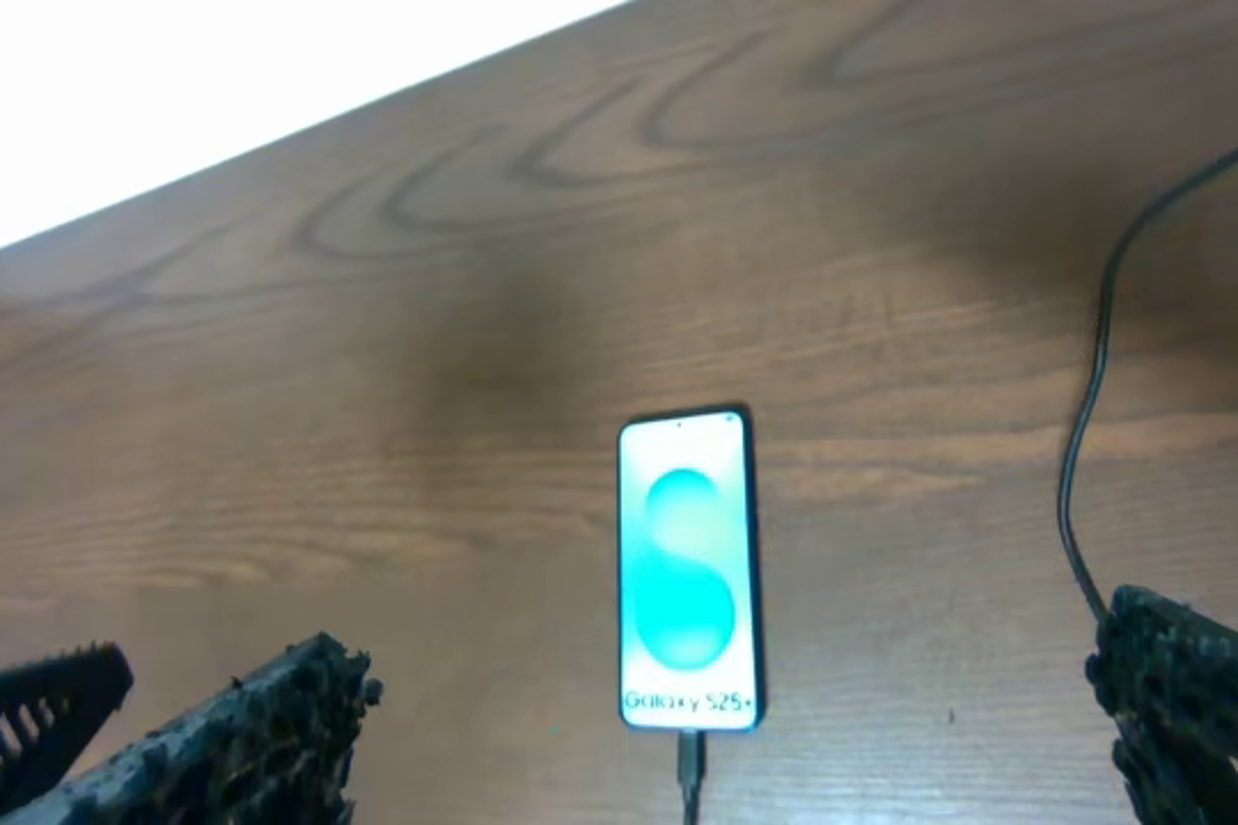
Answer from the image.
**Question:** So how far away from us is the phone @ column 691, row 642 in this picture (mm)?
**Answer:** 371

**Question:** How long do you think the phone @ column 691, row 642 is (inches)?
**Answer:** 6.3

